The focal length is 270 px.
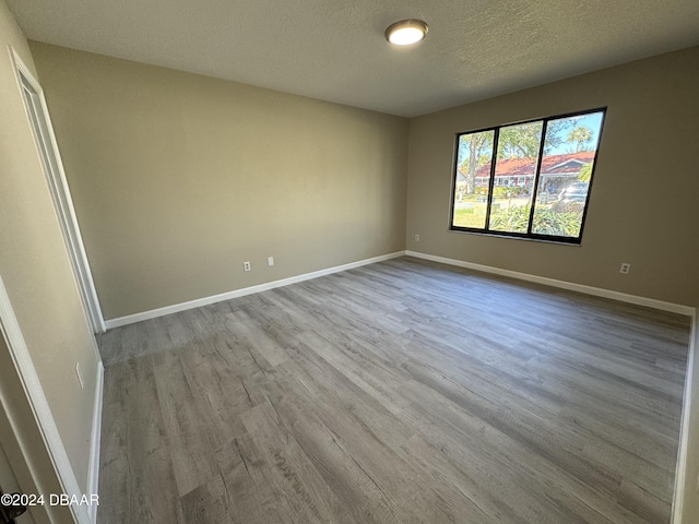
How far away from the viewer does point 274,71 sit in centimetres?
285

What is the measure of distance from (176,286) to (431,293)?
3.05 m

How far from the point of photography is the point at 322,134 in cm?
394

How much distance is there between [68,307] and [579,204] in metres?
4.94

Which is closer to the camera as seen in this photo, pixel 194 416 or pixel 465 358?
pixel 194 416

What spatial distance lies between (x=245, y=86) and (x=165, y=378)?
10.2 feet

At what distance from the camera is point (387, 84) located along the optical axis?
328cm

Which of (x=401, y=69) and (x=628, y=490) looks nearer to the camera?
(x=628, y=490)

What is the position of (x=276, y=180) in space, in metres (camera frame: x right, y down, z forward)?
(-0.96, -1.08, 3.62)

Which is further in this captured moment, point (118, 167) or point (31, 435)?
point (118, 167)

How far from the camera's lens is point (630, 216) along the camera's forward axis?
3.02 m

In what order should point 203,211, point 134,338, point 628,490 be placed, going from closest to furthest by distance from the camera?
1. point 628,490
2. point 134,338
3. point 203,211

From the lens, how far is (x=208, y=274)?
330 cm

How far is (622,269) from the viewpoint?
124 inches

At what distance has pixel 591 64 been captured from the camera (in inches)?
112

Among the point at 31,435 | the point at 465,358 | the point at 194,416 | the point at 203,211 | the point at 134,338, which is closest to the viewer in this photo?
the point at 31,435

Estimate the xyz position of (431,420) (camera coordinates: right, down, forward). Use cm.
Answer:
(48, 93, 160)

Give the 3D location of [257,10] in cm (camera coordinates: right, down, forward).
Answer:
(-64, -174, 188)

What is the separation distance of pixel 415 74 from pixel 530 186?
218cm

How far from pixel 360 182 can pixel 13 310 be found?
4179 mm

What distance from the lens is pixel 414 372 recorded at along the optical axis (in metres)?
2.01

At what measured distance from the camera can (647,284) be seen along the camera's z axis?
3.00m

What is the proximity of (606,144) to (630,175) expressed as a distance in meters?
0.42
